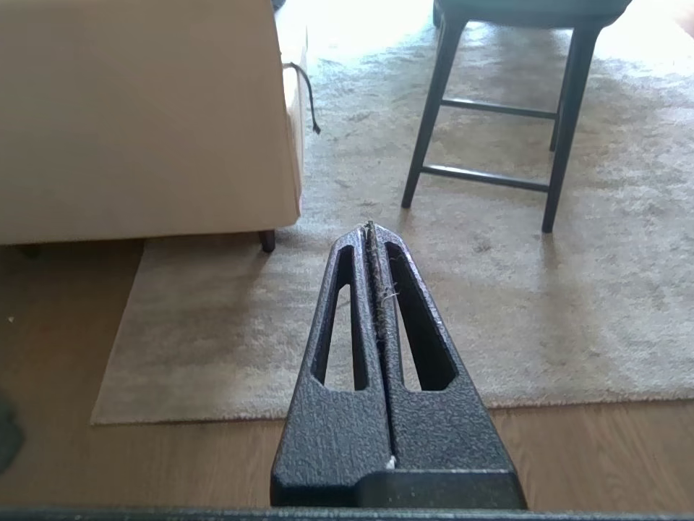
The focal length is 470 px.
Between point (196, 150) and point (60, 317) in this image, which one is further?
point (60, 317)

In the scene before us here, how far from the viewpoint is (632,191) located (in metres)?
1.329

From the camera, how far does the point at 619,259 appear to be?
1170 millimetres

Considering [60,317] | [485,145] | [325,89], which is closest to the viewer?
[60,317]

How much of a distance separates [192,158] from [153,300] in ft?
1.319

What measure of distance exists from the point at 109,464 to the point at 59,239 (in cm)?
52.4

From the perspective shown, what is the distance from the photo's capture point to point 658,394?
95.0 centimetres

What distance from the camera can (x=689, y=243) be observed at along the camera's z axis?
1.203 meters

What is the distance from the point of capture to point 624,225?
124.7cm

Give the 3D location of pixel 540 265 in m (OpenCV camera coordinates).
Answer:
(0.475, 0.013, 1.164)

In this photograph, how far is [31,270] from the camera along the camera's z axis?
3.948ft

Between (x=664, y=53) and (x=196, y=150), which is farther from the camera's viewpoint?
(x=664, y=53)

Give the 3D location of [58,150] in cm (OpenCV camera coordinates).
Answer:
(-55.7, -21.2, 87.2)

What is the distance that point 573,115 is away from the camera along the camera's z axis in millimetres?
1034

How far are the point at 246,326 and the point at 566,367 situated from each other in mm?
698

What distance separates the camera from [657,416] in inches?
36.34

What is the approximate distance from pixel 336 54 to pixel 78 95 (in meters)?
1.306

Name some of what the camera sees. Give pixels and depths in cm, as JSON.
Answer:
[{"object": "floor", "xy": [588, 464], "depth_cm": 86.4}]
